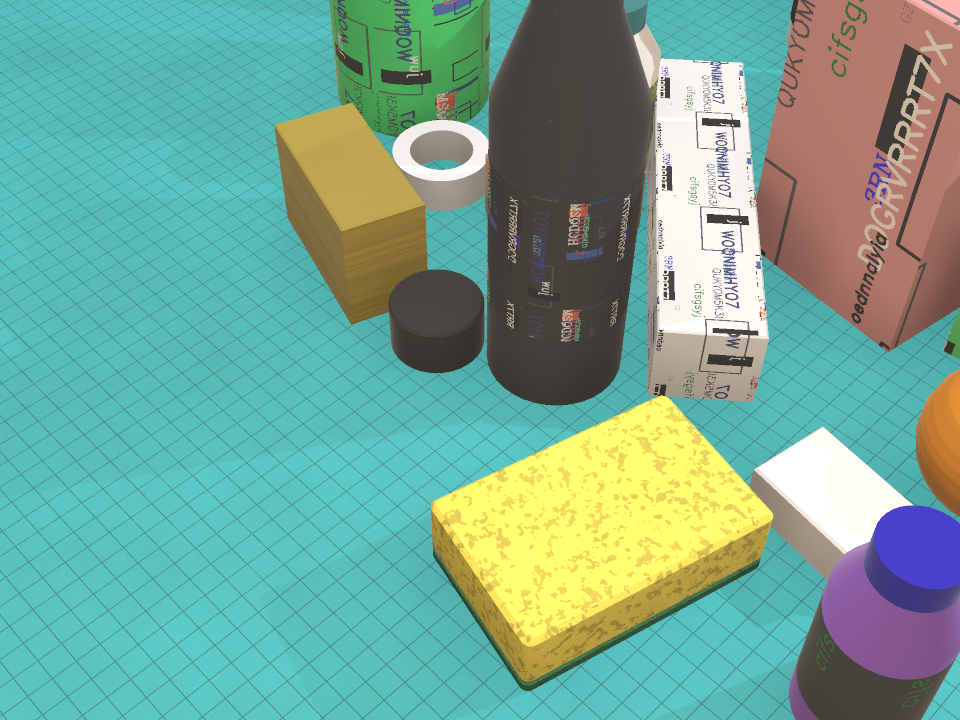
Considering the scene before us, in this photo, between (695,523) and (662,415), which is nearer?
(695,523)

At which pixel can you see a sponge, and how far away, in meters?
[597, 539], 0.450 meters

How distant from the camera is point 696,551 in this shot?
447mm

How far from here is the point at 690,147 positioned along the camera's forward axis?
23.37 inches

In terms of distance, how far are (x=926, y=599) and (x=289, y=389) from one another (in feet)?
0.934

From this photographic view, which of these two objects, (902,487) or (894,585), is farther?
(902,487)

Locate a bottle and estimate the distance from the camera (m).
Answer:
(884,623), 0.377 m

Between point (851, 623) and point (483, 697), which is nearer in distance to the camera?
point (851, 623)

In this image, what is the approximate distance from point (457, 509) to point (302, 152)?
19.5cm

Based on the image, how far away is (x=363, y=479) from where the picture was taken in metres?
0.511

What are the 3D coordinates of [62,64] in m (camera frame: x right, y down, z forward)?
(-0.238, -0.168, 0.710)

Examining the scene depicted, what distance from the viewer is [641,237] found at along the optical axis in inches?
24.08

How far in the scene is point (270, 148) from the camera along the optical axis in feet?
2.161

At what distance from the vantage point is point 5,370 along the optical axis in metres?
0.552

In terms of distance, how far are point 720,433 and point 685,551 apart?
0.308ft

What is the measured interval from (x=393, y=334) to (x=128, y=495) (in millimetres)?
131

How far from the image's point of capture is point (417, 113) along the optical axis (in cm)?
64.6

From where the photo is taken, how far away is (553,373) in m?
0.523

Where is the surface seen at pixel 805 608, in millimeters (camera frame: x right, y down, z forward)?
(123, 94, 471)
